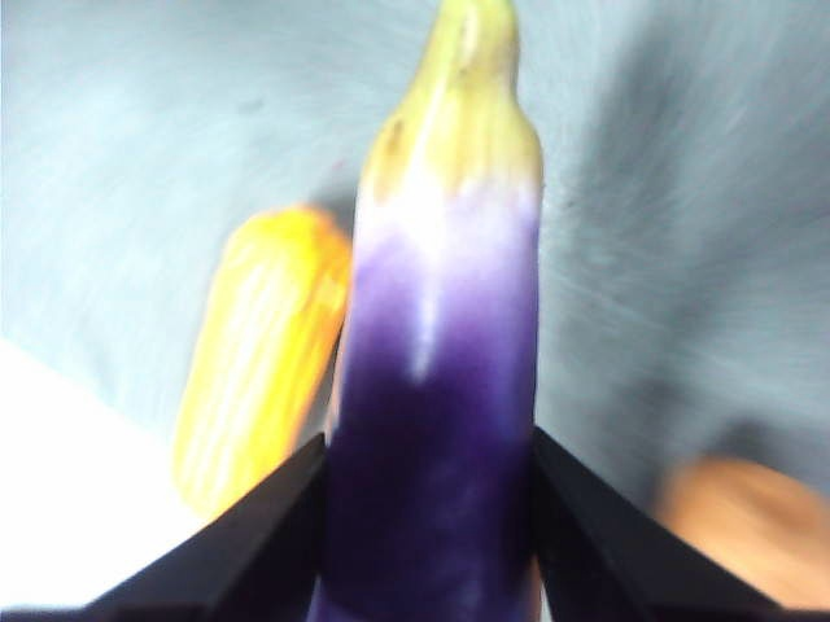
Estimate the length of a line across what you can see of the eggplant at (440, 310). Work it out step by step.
Physical size ≈ 3.2 cm
Edge pixels: (347, 309), (538, 313)
Apparent size = √((538 - 347)² + (313 - 309)²) = 191 px
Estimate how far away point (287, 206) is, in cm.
23.0
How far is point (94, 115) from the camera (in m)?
0.248
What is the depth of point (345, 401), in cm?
9.4
